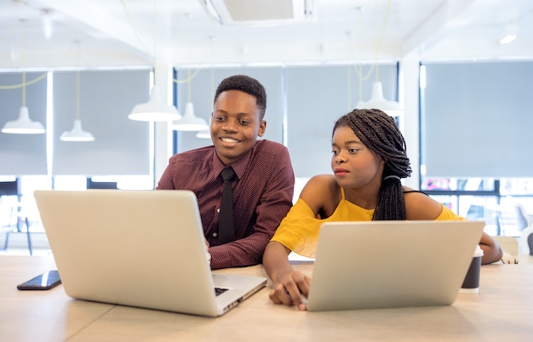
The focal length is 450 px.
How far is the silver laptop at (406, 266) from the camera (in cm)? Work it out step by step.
Opposite edges: (313, 267), (470, 263)
Actual size parallel to the image plane ~ 33.2 cm
Size in pixels = sqrt((470 - 313)**2 + (267 - 263)**2) = 157 px
Depth = focal length * actual size / size in pixels = 450 * 33.2 / 157 = 95.2 cm
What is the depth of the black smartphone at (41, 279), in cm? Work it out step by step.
Opposite edges: (18, 290), (59, 273)
Actual size parallel to the image plane ~ 12.3 cm
Size in pixels = sqrt((59 - 18)**2 + (290 - 273)**2) = 44 px
Depth = focal length * actual size / size in pixels = 450 * 12.3 / 44 = 125.8 cm
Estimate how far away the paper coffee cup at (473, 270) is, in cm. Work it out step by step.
Opposite edges: (479, 246), (461, 292)
Actual size parallel to the image plane ~ 12.7 cm
Size in pixels = sqrt((479 - 461)**2 + (292 - 246)**2) = 49 px
Depth = focal length * actual size / size in pixels = 450 * 12.7 / 49 = 116.6 cm
